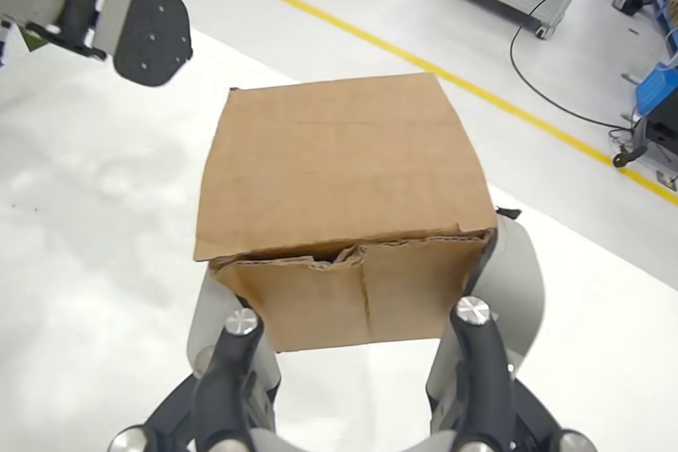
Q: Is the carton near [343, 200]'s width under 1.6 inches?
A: no
